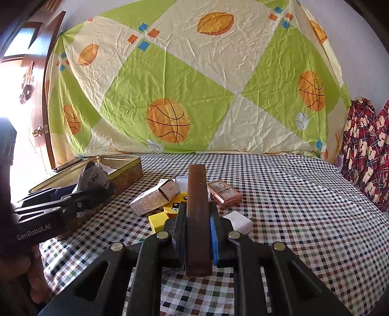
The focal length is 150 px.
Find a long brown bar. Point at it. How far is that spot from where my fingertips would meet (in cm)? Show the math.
Where the fingertips would meet: at (197, 208), depth ~ 12.9 cm
Long brown bar: at (198, 219), depth ~ 9.7 cm
Forward = object depth - fingertip depth = 9.7 - 12.9 = -3.2 cm
Right of the fingertips ~ 0.0 cm
Down from the fingertips ~ -0.2 cm
Distance = sqrt(forward**2 + right**2 + down**2) = sqrt((-3.2)**2 + 0.0**2 + (-0.2)**2) = 3.2 cm
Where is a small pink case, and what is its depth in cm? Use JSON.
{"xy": [225, 192], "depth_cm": 26.1}
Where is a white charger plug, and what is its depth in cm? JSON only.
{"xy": [239, 222], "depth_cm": 17.8}
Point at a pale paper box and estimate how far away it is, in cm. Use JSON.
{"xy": [151, 198], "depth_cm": 20.0}
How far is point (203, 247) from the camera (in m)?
0.082
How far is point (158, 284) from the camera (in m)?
0.046
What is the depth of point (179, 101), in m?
0.460
